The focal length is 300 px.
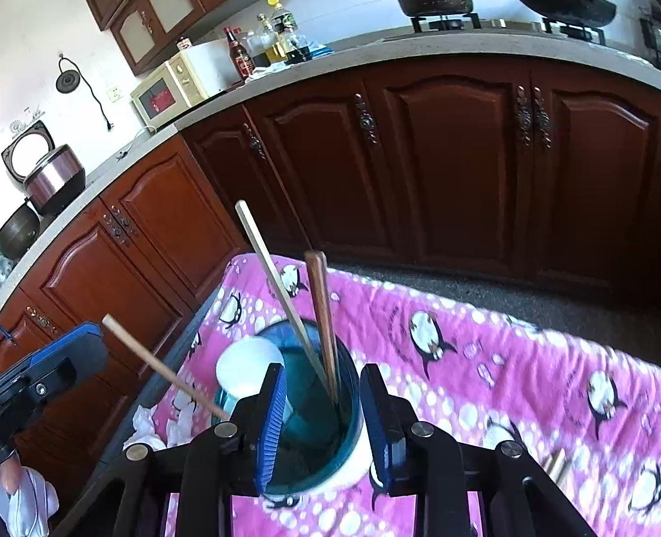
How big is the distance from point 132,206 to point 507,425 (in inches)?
46.91

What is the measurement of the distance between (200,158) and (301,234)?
0.53m

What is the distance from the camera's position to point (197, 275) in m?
1.22

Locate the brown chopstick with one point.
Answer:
(321, 303)

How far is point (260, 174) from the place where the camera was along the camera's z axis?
3.389 ft

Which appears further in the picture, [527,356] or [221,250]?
[221,250]

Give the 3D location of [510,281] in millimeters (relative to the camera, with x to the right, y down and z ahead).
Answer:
(595, 30, 861)

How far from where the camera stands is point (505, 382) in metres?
0.22

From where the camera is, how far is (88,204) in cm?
76.0

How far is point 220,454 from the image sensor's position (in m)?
0.06

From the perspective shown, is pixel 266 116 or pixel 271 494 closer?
pixel 271 494

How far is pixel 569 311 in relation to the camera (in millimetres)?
744

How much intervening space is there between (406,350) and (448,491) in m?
0.25

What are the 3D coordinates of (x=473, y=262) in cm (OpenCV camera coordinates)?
(46.4, -2.8, 89.4)

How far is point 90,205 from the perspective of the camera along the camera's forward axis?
766 millimetres

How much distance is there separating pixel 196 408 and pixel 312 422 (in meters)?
0.21

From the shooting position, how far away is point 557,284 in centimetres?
75.9

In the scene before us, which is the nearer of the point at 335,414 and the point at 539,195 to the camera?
the point at 335,414
